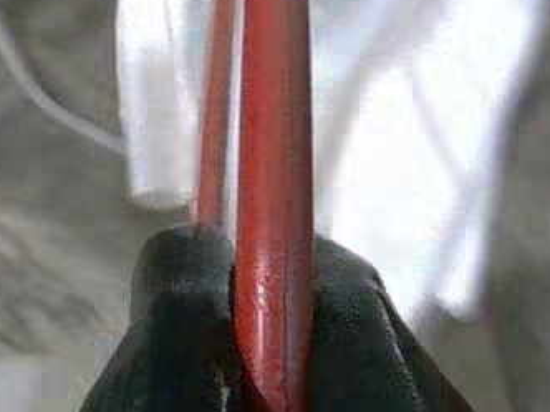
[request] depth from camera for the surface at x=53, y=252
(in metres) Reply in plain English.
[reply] The camera is separated from the surface at x=53, y=252 by 0.912 m.
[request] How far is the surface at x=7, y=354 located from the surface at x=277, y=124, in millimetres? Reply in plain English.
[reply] Taking depth into account, the surface at x=7, y=354 and the surface at x=277, y=124 are 855 mm apart.
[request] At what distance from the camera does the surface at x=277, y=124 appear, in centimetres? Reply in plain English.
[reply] The z-distance from the camera to the surface at x=277, y=124 is 7.2 cm.
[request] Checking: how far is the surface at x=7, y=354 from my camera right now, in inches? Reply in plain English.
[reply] The surface at x=7, y=354 lies at roughly 32.7 in from the camera.
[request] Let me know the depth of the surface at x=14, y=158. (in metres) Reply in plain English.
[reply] From where the picture was taken, the surface at x=14, y=158 is about 0.981 m away.
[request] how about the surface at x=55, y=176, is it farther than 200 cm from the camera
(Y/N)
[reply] N
